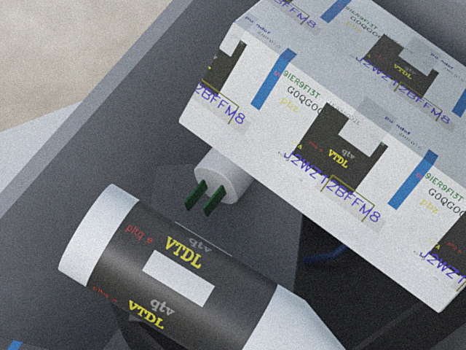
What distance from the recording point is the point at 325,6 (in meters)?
0.50

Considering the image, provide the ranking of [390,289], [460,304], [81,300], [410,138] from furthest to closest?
[81,300] → [390,289] → [460,304] → [410,138]

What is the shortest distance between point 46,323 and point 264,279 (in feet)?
0.56

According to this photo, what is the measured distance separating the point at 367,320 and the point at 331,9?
0.17 metres

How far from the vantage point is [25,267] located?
0.54m

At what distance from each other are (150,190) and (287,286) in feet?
0.45

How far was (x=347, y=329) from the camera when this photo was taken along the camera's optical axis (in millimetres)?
540

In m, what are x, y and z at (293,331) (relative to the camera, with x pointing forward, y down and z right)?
(0.448, 0.069, 0.027)

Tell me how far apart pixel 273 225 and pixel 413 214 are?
93 millimetres

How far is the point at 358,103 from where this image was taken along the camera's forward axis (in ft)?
1.48

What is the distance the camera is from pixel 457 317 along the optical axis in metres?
0.52

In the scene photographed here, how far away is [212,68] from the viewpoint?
46.7 centimetres

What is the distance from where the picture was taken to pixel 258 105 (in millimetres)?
465

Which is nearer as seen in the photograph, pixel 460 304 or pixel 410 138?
pixel 410 138

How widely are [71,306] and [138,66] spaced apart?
150 millimetres

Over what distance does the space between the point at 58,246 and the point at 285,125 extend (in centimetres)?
16.4

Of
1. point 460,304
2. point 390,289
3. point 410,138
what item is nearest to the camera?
point 410,138

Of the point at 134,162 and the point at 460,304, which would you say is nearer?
the point at 460,304

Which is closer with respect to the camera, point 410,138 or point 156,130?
point 410,138

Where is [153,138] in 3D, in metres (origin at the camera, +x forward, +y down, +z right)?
(0.589, -0.021, -0.046)

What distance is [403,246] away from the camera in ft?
1.53

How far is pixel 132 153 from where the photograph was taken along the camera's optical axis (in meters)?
0.58

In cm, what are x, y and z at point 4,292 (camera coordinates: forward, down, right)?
(53.4, 6.2, -12.1)
